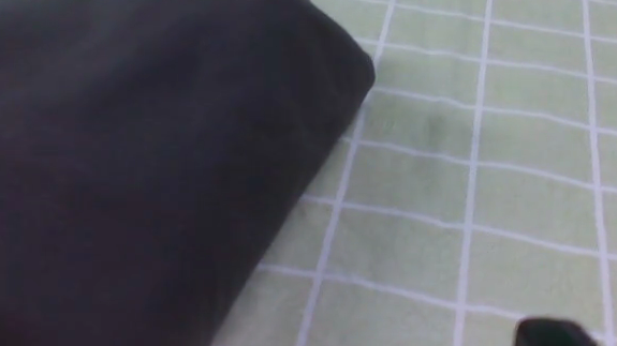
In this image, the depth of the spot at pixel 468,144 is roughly 39 cm.
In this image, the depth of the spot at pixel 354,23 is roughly 47 cm.
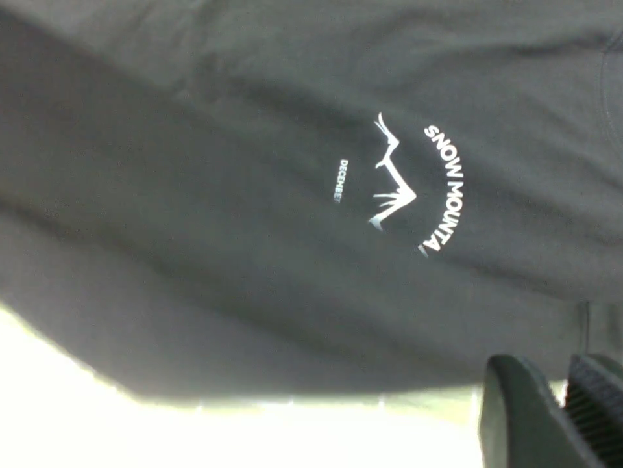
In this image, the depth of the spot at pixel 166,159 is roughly 35 cm.
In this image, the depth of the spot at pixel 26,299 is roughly 34 cm.
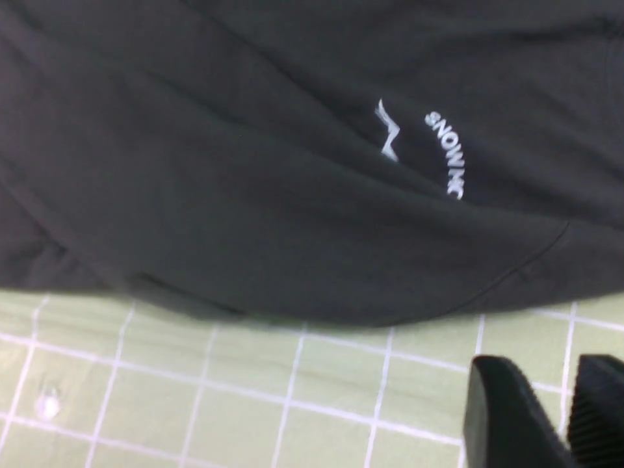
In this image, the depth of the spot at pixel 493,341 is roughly 32 cm.
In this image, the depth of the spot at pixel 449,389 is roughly 32 cm.
